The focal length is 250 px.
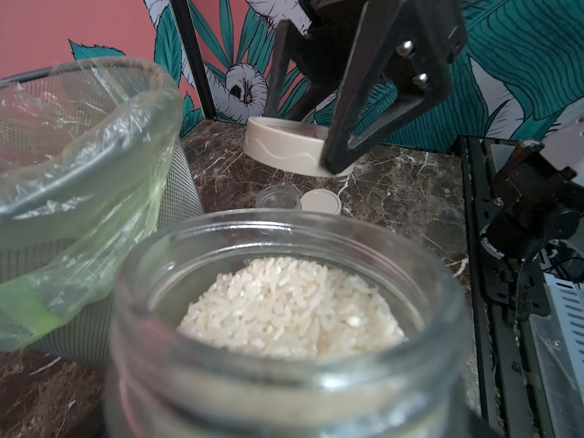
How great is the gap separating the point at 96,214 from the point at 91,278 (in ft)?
0.133

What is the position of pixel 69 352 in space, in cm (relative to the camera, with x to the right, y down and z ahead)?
(-20.6, 11.5, 21.8)

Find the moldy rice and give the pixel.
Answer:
(291, 306)

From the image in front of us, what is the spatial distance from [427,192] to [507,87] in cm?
27.0

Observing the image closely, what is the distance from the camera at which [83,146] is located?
12.7cm

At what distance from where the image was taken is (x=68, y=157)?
0.398ft

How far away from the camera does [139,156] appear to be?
153 millimetres

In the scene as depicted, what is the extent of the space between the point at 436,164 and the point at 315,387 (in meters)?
0.607

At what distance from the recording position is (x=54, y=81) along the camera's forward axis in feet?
0.840

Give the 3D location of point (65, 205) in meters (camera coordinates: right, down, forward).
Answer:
(-0.121, -0.007, 0.125)

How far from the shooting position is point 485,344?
32.8 cm

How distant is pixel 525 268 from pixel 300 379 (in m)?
0.439

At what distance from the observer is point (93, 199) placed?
0.451 ft

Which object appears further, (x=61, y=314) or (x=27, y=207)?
(x=61, y=314)

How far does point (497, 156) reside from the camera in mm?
550

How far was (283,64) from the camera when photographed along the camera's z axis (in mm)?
180

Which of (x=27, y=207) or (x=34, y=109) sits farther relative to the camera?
(x=34, y=109)
